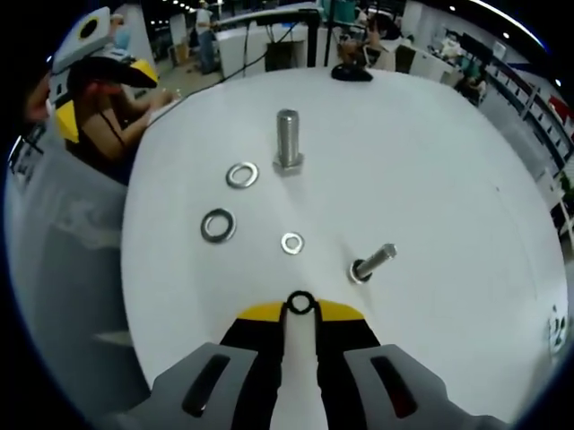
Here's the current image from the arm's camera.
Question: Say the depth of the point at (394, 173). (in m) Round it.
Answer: Approx. 0.20 metres.

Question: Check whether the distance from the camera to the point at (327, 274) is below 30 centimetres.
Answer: Yes.

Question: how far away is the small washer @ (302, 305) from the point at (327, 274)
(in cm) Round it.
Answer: Approx. 3 centimetres.

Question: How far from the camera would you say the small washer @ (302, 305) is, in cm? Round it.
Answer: Approx. 13 centimetres.

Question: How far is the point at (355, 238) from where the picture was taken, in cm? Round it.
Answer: Approx. 16 centimetres.

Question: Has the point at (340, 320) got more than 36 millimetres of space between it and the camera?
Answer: Yes.

